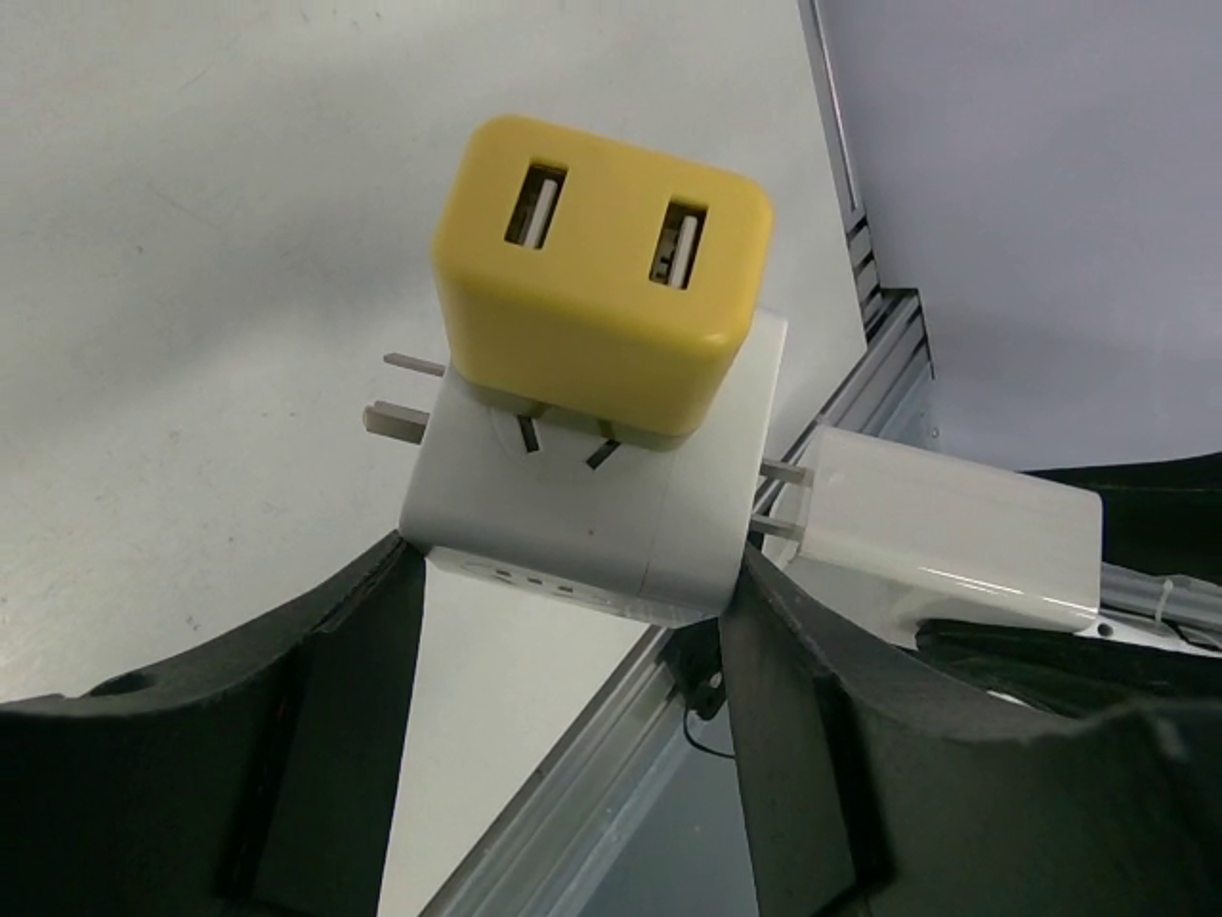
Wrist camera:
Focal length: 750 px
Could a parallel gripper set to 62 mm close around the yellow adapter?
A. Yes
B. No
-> A. Yes
